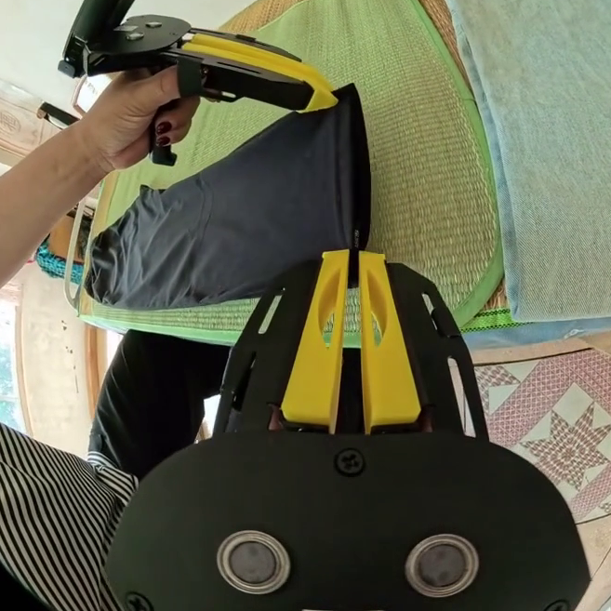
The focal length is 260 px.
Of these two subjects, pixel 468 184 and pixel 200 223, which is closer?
pixel 468 184

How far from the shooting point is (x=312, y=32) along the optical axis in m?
0.260

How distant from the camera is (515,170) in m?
0.108

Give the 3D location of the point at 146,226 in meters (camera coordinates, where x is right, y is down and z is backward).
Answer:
(-0.307, -0.135, -0.436)

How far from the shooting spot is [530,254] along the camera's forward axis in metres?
0.102

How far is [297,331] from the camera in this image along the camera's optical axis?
3.29 inches

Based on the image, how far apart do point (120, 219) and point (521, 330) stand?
755 millimetres

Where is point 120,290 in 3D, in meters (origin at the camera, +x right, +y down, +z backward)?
(-0.386, -0.016, -0.475)

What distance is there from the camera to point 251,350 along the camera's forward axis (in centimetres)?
8.0

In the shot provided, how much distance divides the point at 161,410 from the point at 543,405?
80.8 centimetres

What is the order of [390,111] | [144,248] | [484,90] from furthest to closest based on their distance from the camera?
[144,248] → [390,111] → [484,90]

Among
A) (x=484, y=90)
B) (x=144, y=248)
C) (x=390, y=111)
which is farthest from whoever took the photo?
(x=144, y=248)

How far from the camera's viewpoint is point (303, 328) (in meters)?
0.084

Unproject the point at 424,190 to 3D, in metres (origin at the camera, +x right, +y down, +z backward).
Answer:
(0.089, -0.087, -0.170)

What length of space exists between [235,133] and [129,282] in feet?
1.094

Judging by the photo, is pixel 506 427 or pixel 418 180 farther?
pixel 506 427

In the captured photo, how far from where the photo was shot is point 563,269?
0.298ft

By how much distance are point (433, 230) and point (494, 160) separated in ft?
0.233

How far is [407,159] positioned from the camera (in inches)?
6.99

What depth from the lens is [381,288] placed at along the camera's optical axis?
94mm

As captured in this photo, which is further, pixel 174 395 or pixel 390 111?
pixel 174 395

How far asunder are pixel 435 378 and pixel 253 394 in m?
0.050

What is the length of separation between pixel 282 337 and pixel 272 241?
6.61 inches
